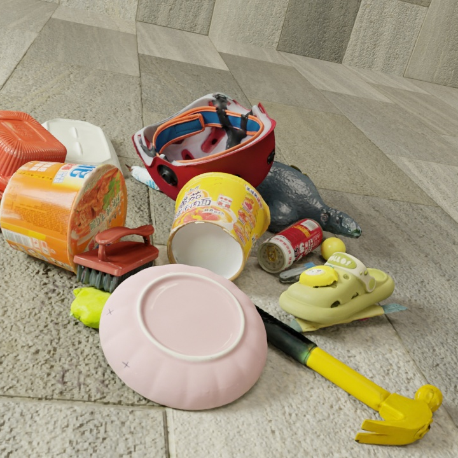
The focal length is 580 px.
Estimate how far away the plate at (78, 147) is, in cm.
110.1
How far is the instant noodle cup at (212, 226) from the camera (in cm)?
81.7
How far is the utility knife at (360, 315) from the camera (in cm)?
79.2
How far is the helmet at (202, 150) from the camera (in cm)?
93.8
